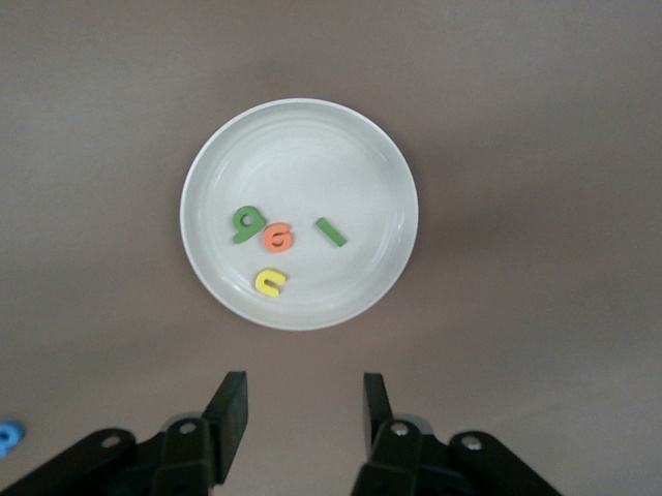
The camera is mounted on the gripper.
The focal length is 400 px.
Q: Please report the distance between the lens and point column 101, row 142.
A: approximately 32.1 cm
Q: Please report the distance between the lens and point column 262, row 414.
A: approximately 41.6 cm
Q: Please report the distance between the lens and point column 508, row 444.
A: approximately 46.2 cm
Q: Please report the distance between the lens and point column 169, row 269.
A: approximately 35.9 cm
Q: Please report the distance between the lens and point column 212, row 178.
A: approximately 33.0 cm
Q: Please report the distance between the lens and point column 625, row 121.
A: approximately 36.4 cm
